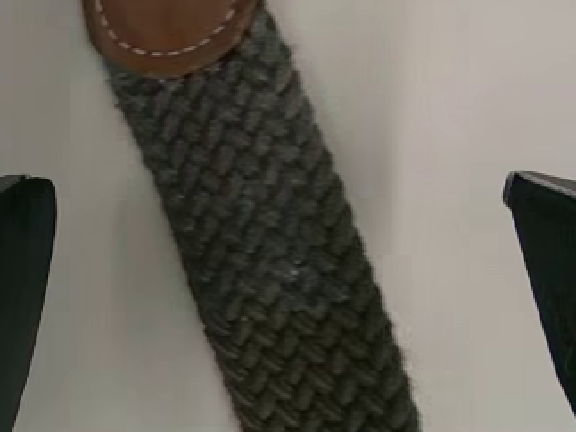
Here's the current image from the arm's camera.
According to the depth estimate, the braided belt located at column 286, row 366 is 12.0 cm from the camera.
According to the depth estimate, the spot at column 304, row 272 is 12.1 cm from the camera.
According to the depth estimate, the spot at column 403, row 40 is 12.8 cm from the camera.
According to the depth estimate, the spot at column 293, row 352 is 12.0 cm from the camera.
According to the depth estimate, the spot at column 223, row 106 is 12.3 cm from the camera.
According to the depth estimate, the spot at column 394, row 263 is 12.1 cm from the camera.
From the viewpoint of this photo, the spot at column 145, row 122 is 12.2 cm away.
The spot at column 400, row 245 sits 12.2 cm from the camera.
